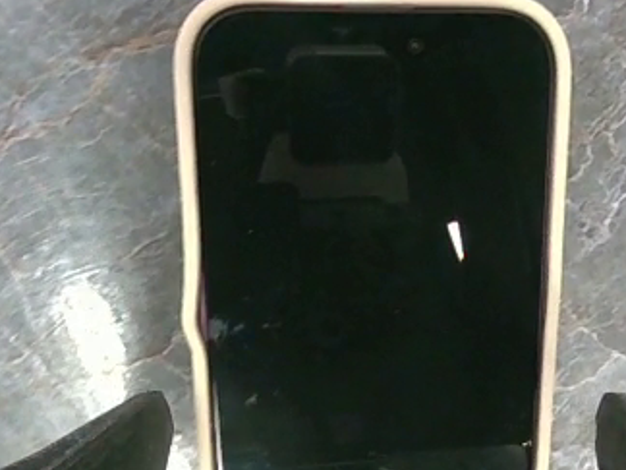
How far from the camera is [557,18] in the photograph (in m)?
0.155

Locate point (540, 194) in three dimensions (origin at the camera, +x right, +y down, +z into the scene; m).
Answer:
(0.046, -0.008, 0.150)

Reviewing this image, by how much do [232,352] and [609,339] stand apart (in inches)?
3.34

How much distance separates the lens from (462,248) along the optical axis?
152 mm

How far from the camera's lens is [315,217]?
0.151 meters

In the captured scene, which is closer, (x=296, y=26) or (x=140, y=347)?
(x=296, y=26)

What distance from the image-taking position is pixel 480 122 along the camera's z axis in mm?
148

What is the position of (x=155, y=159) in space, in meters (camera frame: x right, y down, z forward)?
(-0.031, -0.015, 0.159)

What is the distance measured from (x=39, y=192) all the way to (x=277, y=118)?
51 millimetres

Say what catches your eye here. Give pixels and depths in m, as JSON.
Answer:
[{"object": "phone", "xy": [369, 325], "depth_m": 0.155}]

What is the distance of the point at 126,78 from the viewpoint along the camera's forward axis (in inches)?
6.15

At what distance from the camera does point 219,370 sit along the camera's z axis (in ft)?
0.514

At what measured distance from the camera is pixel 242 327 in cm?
15.5

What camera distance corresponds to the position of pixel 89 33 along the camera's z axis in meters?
0.155

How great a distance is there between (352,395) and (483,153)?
57mm

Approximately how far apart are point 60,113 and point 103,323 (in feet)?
0.143
